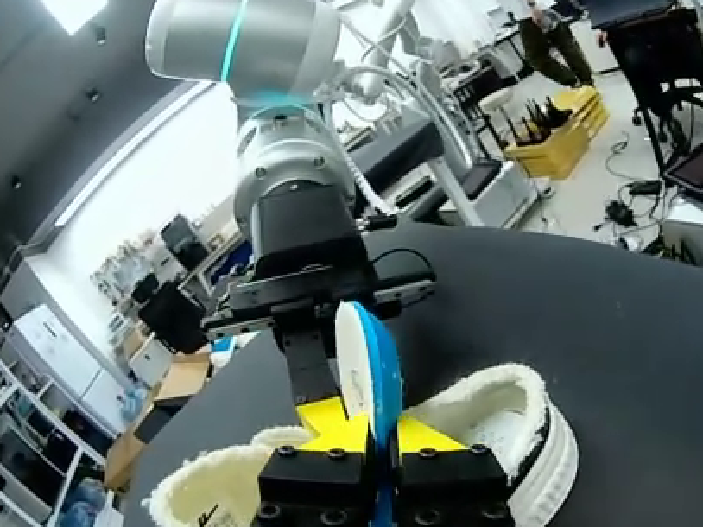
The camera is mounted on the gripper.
camera-to-spot at (x=367, y=279) distance ... 0.7 feet
greater camera distance (the spot at (x=90, y=424), the spot at (x=71, y=303)) ... the spot at (x=71, y=303)
camera-to-spot at (x=380, y=398) distance ... 0.3 feet
estimated depth of the spot at (x=430, y=61) ... 4.9 feet
